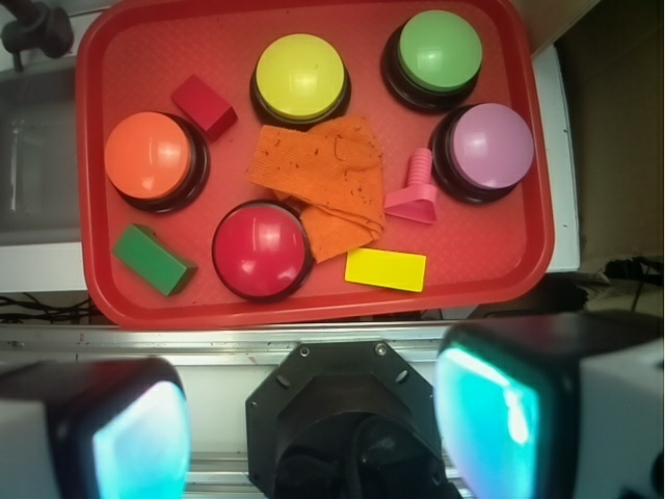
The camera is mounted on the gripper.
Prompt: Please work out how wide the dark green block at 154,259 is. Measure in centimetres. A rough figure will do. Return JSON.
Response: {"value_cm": 3}

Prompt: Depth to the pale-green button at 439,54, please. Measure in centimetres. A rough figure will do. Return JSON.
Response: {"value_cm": 27}

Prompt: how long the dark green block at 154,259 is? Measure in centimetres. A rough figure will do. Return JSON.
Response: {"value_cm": 6}

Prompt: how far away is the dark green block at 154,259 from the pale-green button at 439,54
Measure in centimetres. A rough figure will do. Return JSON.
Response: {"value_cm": 28}

